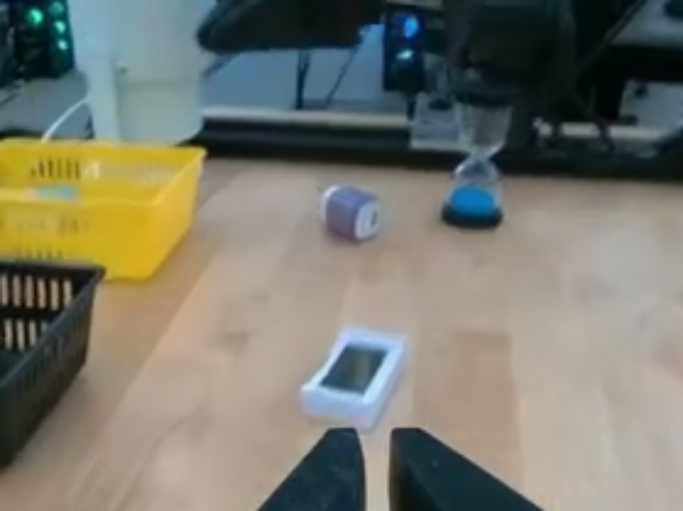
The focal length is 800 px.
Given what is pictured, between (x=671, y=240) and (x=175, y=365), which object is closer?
(x=175, y=365)

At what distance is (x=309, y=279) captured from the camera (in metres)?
0.50

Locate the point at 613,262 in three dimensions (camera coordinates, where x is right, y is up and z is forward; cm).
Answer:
(18.0, -0.6, 54.1)

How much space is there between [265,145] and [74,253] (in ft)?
0.90

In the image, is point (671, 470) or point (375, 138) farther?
point (375, 138)

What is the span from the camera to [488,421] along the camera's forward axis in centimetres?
37.2

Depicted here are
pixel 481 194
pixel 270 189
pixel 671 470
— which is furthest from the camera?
pixel 270 189

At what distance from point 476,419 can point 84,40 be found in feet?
1.36

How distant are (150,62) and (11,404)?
35.3 cm

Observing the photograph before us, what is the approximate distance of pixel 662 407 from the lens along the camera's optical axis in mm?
388

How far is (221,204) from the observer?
620 millimetres

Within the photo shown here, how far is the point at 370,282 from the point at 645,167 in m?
0.31

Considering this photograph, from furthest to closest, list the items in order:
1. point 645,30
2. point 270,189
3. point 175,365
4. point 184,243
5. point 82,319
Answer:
1. point 645,30
2. point 270,189
3. point 184,243
4. point 175,365
5. point 82,319

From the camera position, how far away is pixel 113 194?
0.57m

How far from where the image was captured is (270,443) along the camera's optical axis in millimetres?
350

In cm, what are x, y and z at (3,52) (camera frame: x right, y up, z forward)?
(-161.0, 96.3, 375.1)

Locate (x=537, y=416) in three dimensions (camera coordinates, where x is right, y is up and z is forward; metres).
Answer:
(0.092, -0.077, 0.376)

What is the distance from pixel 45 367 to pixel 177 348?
9.3 cm

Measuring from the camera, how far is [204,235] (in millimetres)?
563

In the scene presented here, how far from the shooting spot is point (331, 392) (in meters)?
0.36

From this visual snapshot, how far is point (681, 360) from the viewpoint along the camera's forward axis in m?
0.43

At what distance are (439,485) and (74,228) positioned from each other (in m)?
0.43

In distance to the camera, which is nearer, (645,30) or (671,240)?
(671,240)
